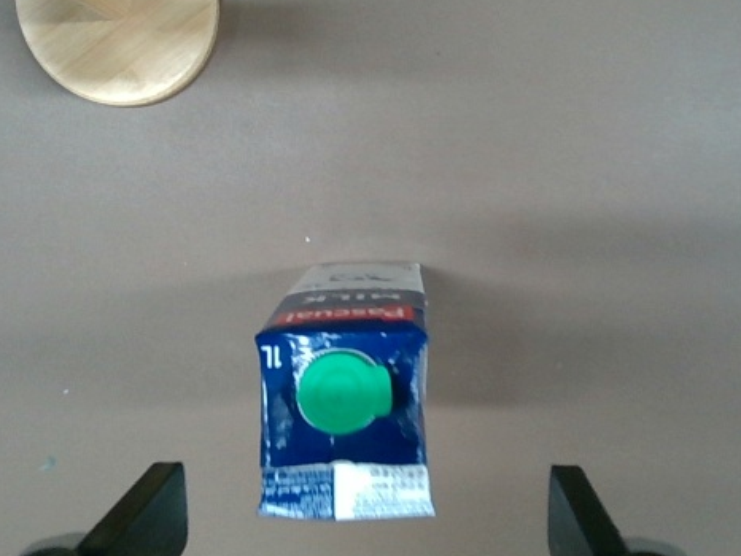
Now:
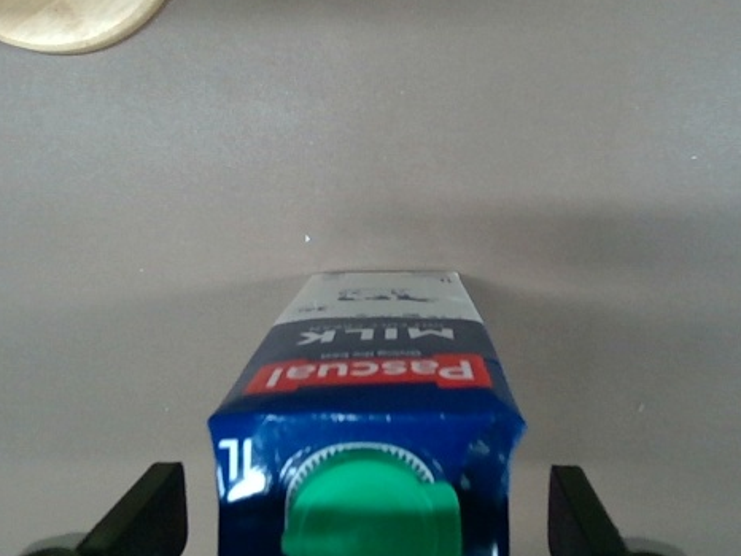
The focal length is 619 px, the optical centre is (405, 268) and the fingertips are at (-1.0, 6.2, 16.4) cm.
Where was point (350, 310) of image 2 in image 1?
[336, 285]
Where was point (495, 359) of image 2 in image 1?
[421, 309]
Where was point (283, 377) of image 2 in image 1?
[295, 317]
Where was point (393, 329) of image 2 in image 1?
[362, 295]
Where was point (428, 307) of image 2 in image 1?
[388, 283]
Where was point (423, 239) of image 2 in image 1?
[394, 239]
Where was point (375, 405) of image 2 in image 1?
[346, 329]
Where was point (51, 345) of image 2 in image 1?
[117, 320]
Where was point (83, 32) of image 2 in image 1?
[145, 92]
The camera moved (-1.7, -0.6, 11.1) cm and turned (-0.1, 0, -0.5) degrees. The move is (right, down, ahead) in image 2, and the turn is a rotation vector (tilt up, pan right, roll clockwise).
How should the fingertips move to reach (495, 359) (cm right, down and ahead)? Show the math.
In image 1: (421, 309)
Lens distortion: small
With the camera's turn undone = (421, 309) rotated by (0.1, 0, 0.5) degrees = (421, 308)
Parallax in x = 421 - 495 = -74 px
Pixels from centre = 421 - 405 = 16 px
Depth = (focal length · move right - pixels from centre · move ahead) / parallax = (619 · (-1.7) - 16 · 11.1) / (-74) = (-1052.3 - 177.6) / (-74) = -1229.9 / (-74) = 16.6 cm
Right of the camera = (x - centre x) · depth / focal length = (495 - 405) · 16.6 / 619 = 2.4 cm
Down from the camera = (y - centre y) · depth / focal length = (359 - 268) · 16.6 / 619 = 2.4 cm
From the fingertips = (right, down, depth) - fingertips = (2.4, 2.4, 16.6) - (-1.0, 6.2, 16.4) = (3.4, -3.8, 0.2) cm
Is that point where the fingertips would close? no
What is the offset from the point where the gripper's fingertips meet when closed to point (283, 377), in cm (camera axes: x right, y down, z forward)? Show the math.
In image 1: (295, 317)
Lens distortion: small
With the camera's turn undone = (295, 317) rotated by (0.1, 0, 0.5) degrees = (295, 315)
Parallax in y = 315 - 377 = -62 px
Pixels from centre = 315 - 268 = 47 px
Depth = (focal length · move down - pixels from centre · move ahead) / parallax = (619 · (-0.6) - 47 · 11.1) / (-62) = (-371.4 - 521.7) / (-62) = -893.1 / (-62) = 14.4 cm
Right of the camera = (x - centre x) · depth / focal length = (283 - 405) · 14.4 / 619 = -2.8 cm
Down from the camera = (y - centre y) · depth / focal length = (377 - 268) · 14.4 / 619 = 2.5 cm
From the fingertips = (right, down, depth) - fingertips = (-2.8, 2.5, 14.4) - (-1.0, 6.2, 16.4) = (-1.8, -3.7, -2.0) cm
Is that point where the fingertips would close? no
